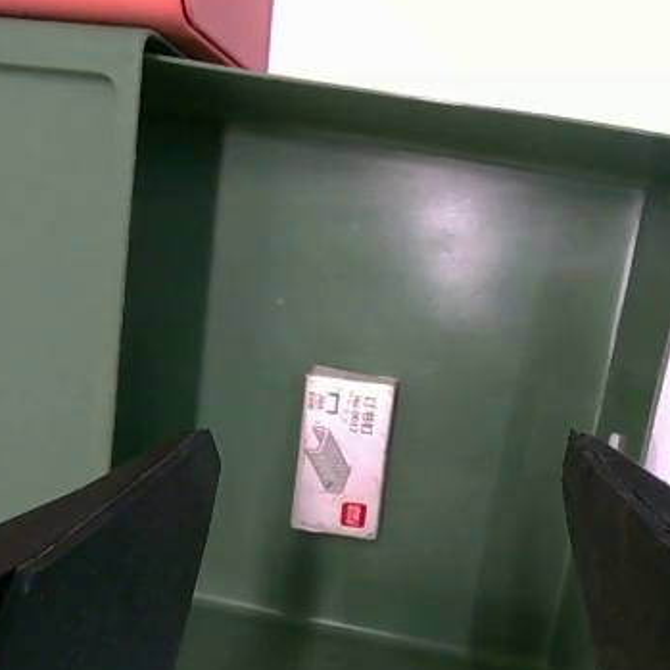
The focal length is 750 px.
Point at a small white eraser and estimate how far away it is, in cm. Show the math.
Pixel: (346, 406)
Endpoints: (331, 532), (352, 373)
Size in the image = sqrt((352 - 331)**2 + (532 - 373)**2) = 160 px
Real size ~ 5.5 cm
Depth = focal length * real size / size in the image = 750 * 5.5 / 160 = 25.8 cm
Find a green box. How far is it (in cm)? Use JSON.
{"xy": [488, 258], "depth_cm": 26.1}
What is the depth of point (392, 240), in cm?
26.3
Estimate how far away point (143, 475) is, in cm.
11.9
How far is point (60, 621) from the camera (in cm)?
8.8
